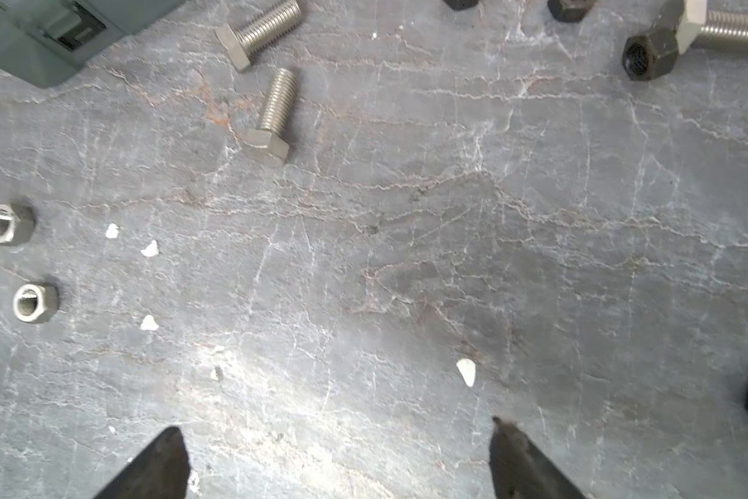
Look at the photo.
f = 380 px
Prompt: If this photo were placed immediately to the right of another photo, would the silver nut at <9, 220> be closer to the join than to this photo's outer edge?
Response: yes

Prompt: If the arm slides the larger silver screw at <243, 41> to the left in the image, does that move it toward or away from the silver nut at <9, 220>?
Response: toward

